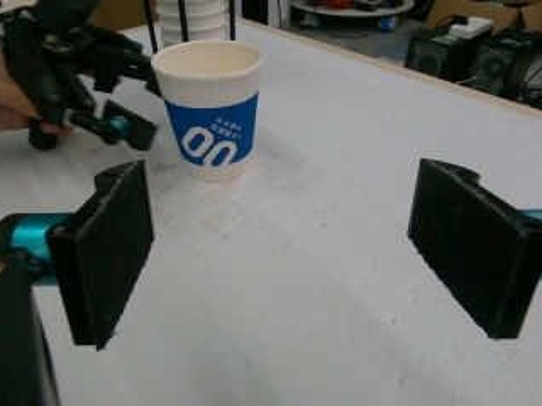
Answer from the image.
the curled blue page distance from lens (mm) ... no curled blue page visible
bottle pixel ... no bottle in this image
